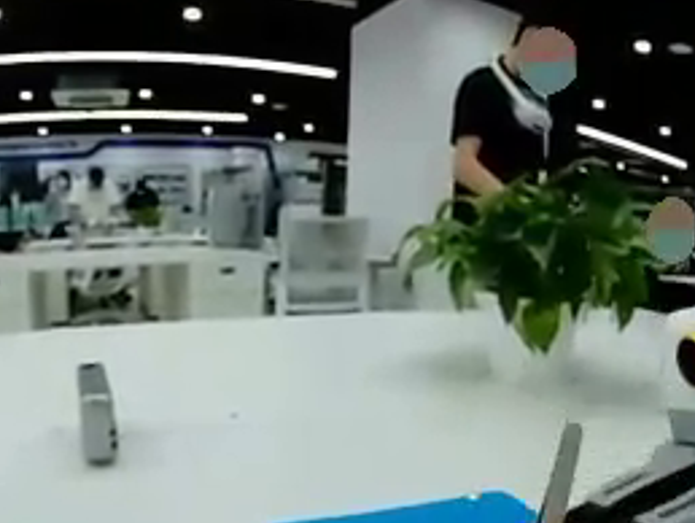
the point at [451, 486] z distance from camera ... 18.2 in
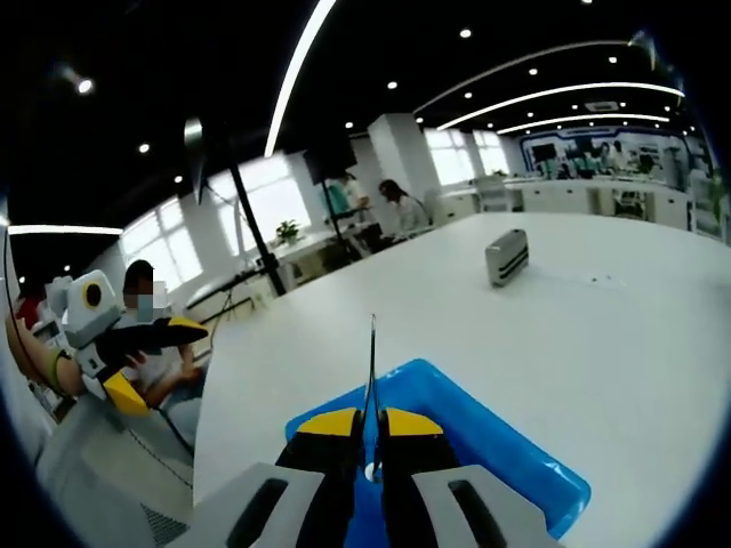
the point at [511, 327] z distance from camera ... 10.0 in
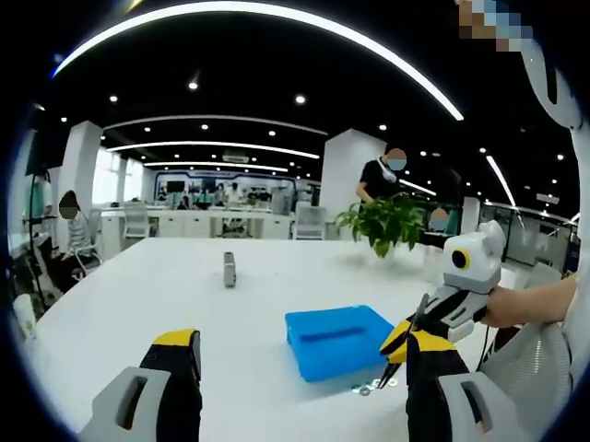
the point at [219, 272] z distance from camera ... 22.9 in
